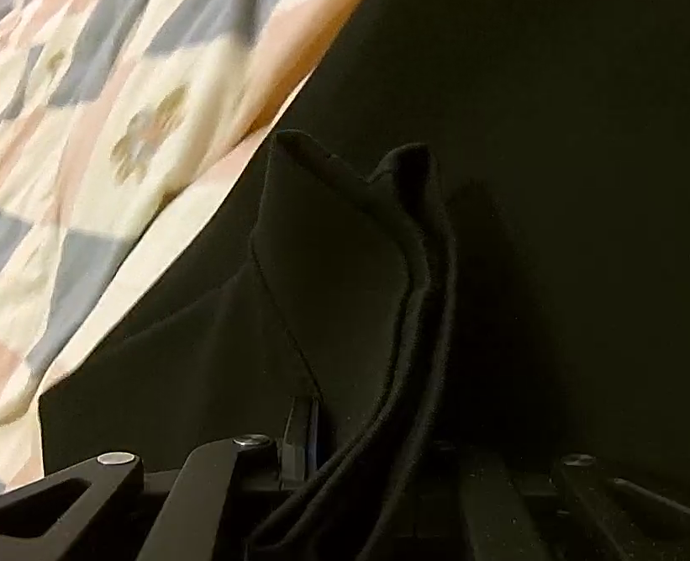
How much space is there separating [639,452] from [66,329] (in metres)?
0.38

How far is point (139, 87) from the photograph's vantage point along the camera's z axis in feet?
1.27

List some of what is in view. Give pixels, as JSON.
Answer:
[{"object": "black garment", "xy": [687, 124]}]

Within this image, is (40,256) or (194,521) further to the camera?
(40,256)

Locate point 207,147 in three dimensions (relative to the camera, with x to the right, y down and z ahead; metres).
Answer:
(-0.074, -0.071, 0.328)

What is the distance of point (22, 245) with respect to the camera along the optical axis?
53.9cm

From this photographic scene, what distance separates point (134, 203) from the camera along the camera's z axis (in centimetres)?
36.5

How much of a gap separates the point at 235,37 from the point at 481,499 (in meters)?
0.31

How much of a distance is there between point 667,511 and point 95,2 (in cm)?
64.7

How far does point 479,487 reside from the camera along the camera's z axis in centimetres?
8.1

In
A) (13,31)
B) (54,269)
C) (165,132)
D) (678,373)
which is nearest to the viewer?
(678,373)

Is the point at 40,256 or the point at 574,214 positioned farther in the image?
the point at 40,256

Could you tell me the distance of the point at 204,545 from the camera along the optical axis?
0.219 feet

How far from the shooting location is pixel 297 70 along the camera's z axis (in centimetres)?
28.3

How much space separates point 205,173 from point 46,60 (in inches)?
18.85

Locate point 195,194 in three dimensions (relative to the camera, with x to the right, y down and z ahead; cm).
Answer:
(-7.6, -4.4, 31.4)

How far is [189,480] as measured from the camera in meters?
0.08

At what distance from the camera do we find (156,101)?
0.36 metres
